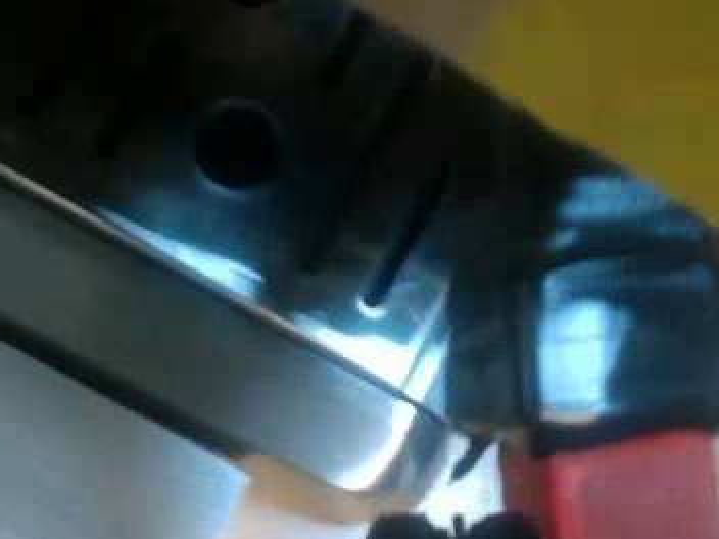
[request] So how far away from us is the spot at <84, 507> in this picture?
[reply] The camera is 24.1 centimeters from the spot at <84, 507>.
[request] Give me the depth of the spot at <333, 450>.
[reply] It's 25.1 centimeters away.
[request] Taking 60 centimeters as the threshold, is the spot at <146, 448> beyond it from the camera? True or false?
[reply] false
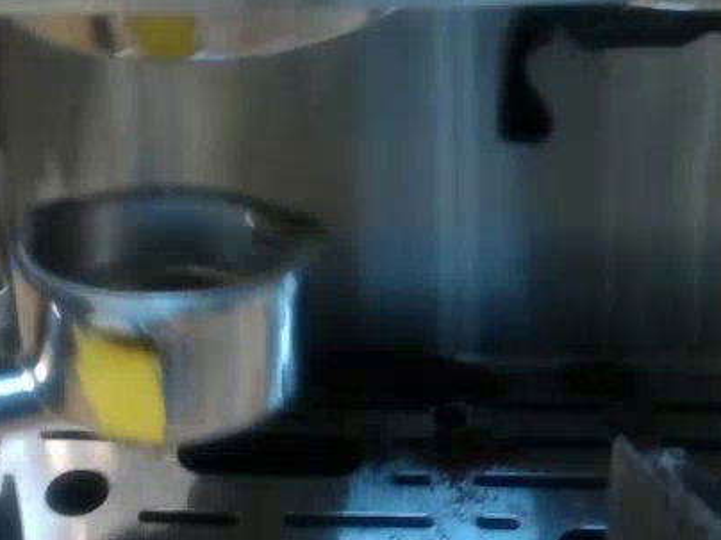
[request] So how far away from us is the spot at <15, 196> in this picture?
[reply] The camera is 33.2 centimeters from the spot at <15, 196>.
[request] Give me the depth of the spot at <191, 0>.
[reply] It's 17.7 centimeters away.
[request] Taking 65 centimeters as the threshold, is the spot at <436, 421> beyond it from the camera? True or false?
[reply] false
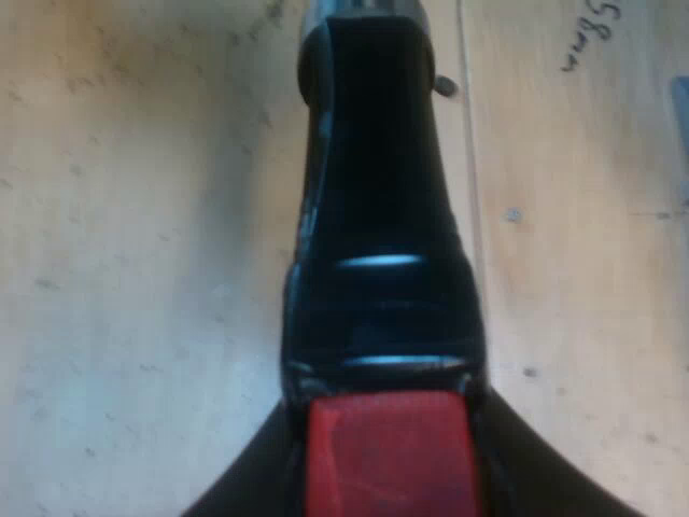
[request] So how far away from us is the table at <129, 269> in this picture?
[reply] The camera is 27.3 centimeters from the table at <129, 269>.
[request] Give me the depth of the holder at <377, 217>.
[reply] It's 10.0 centimeters away.
[request] Taking 60 centimeters as the threshold, is the spot at <612, 463> beyond it from the camera? True or false?
[reply] false
